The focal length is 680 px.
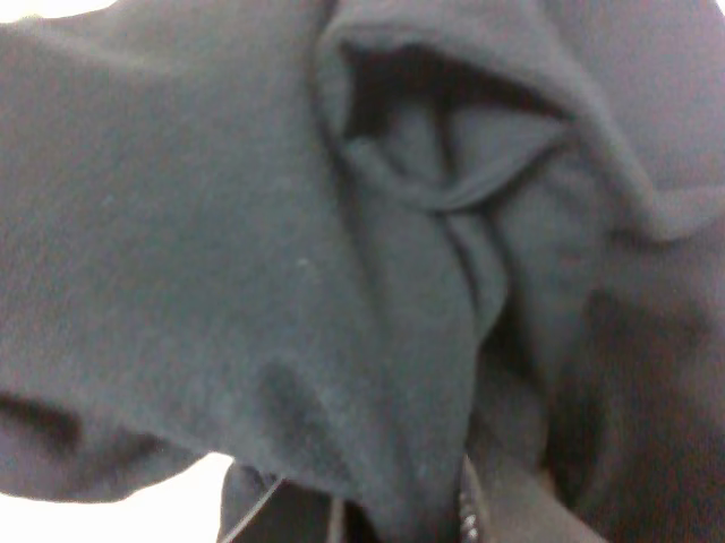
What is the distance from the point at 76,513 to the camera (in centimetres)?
24.2

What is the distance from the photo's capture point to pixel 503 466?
0.094m

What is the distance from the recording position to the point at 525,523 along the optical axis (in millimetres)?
81

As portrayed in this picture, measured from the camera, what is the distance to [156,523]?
247mm

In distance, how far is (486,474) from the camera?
0.303ft

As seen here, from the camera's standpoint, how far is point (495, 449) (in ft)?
0.324

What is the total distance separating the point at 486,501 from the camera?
0.283 ft

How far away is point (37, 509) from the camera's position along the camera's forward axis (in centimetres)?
23.9

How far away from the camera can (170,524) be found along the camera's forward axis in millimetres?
248
